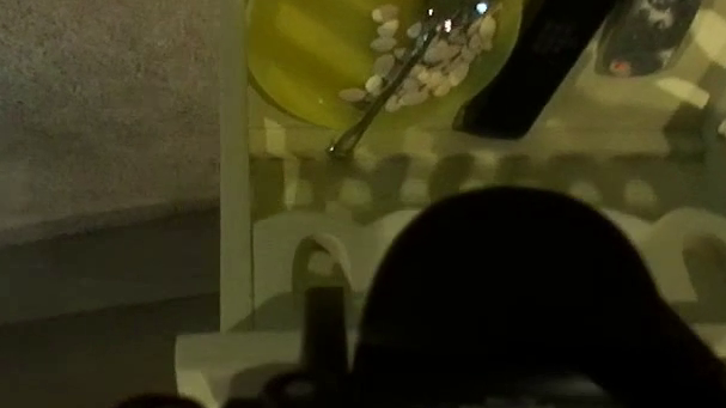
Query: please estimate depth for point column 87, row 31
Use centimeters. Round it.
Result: The depth is 160 cm.
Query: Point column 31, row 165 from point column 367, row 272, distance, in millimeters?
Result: 1684 mm or so.
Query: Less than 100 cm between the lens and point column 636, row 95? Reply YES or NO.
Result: YES
